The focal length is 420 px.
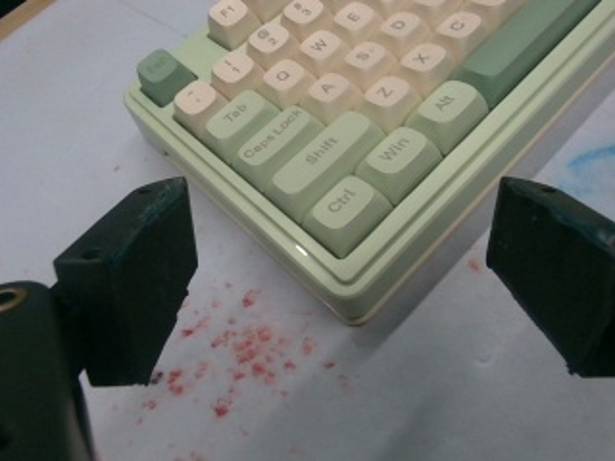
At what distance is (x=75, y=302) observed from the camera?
7.5 centimetres

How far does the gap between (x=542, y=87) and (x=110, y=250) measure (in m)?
0.193

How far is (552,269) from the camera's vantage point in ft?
0.285

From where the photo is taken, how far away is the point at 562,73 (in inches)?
7.38

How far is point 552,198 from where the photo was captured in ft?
0.304

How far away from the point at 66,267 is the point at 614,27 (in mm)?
244

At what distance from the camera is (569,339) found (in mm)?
82

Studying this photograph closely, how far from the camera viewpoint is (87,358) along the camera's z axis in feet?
0.257

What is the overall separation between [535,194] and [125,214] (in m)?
0.091

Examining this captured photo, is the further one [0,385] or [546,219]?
[546,219]

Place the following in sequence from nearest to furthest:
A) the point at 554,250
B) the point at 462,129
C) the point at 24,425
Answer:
the point at 24,425 < the point at 554,250 < the point at 462,129

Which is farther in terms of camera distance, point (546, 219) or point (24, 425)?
point (546, 219)

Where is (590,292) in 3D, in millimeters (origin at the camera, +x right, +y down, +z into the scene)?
(54, 12, 77)

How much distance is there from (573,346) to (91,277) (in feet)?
0.303

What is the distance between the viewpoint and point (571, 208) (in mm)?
88

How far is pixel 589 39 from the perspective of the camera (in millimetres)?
191

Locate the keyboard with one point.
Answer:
(346, 206)

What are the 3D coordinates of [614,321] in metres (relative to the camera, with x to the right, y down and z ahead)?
(0.056, 0.017, 0.074)
